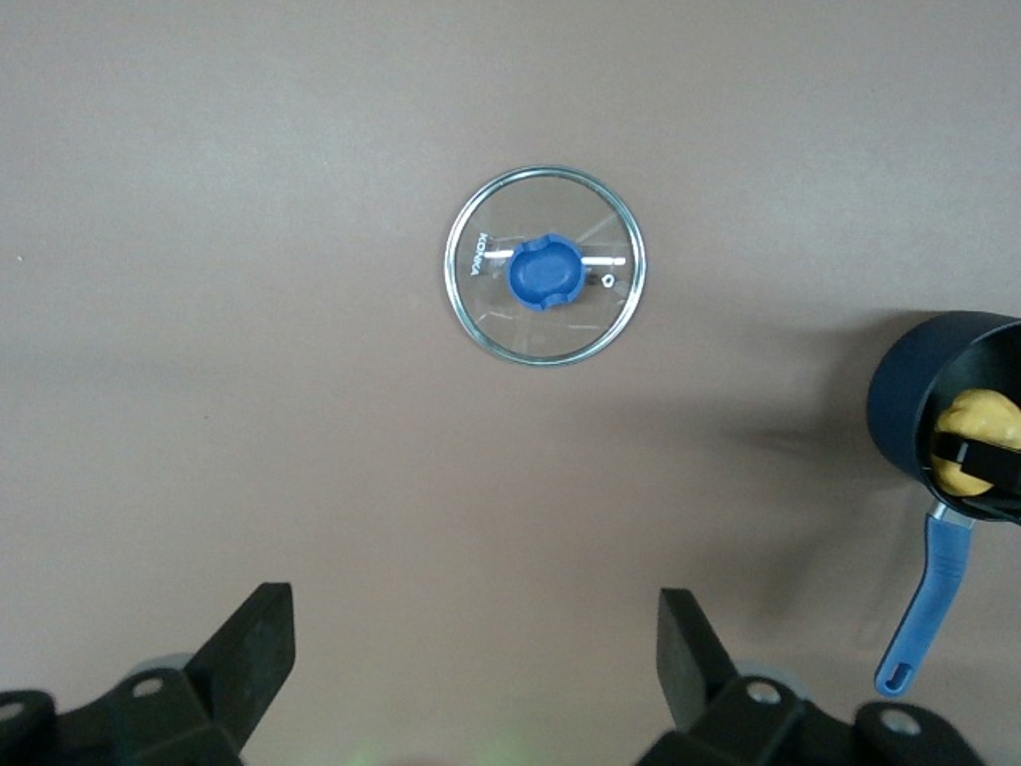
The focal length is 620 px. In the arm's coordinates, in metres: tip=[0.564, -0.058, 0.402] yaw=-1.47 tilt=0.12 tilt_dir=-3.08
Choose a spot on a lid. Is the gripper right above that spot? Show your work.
Lid: pixel (544, 268)
Spot straight below the gripper: (506, 363)
Offset right in the image: about 0.034 m
Offset up in the image: about 0.085 m
Image right, in the arm's axes = (cos(yaw), sin(yaw)) = (cos(-1.47), sin(-1.47)) = (0.101, -0.995)
Image up, in the arm's axes = (-sin(yaw), cos(yaw)) = (0.995, 0.101)
Move = offset right * image right + offset up * image up = 0.034 * (0.101, -0.995) + 0.085 * (0.995, 0.101) = (0.088, -0.025) m
Goal = tip + move = (0.564, -0.058) + (0.088, -0.025) = (0.652, -0.083) m
Distance to move = sqrt(0.088^2 + (-0.025)^2) = 0.091 m
Lined up (within 0.02 m)? 0.091 >= 0.02, so no
